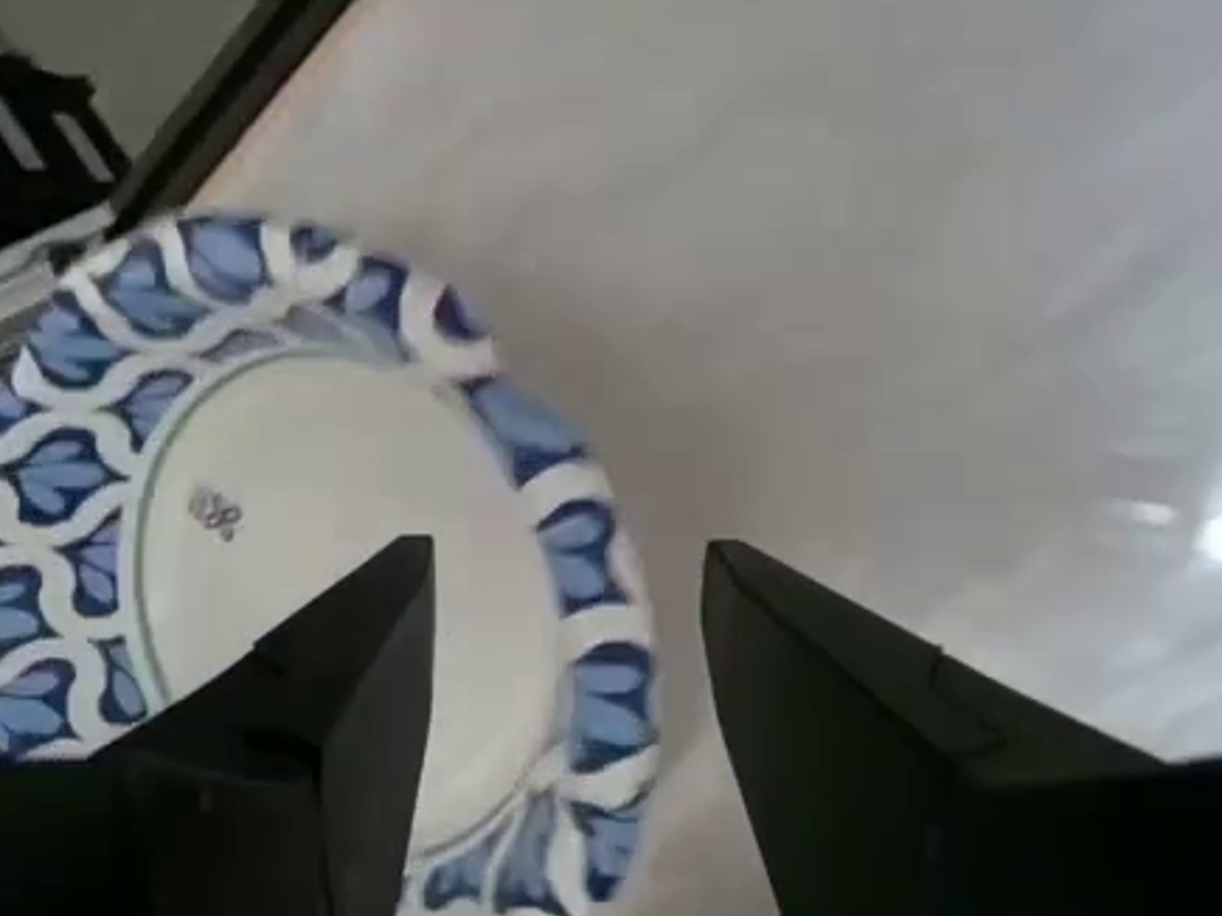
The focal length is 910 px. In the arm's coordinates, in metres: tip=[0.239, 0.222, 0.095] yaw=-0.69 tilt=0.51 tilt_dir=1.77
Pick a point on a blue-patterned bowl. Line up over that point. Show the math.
Blue-patterned bowl: pixel (254, 408)
Spot straight below the gripper: (701, 496)
Offset right in the image ≈ -0.113 m
Offset up in the image ≈ 0.017 m
Image right, in the arm's axes = (cos(yaw), sin(yaw)) = (cos(-0.69), sin(-0.69)) = (0.771, -0.637)
Image up, in the arm's axes = (-sin(yaw), cos(yaw)) = (0.637, 0.771)
Move = offset right × image right + offset up × image up = -0.113 × (0.771, -0.637) + 0.017 × (0.637, 0.771) = (-0.076, 0.085) m
New position = tip + move = (0.239, 0.222) + (-0.076, 0.085) = (0.163, 0.307) m
Distance to move = √((-0.076)² + 0.085²) = 0.114 m
Lined up to begin with (within 0.02 m)? 0.114 ≥ 0.02, so no
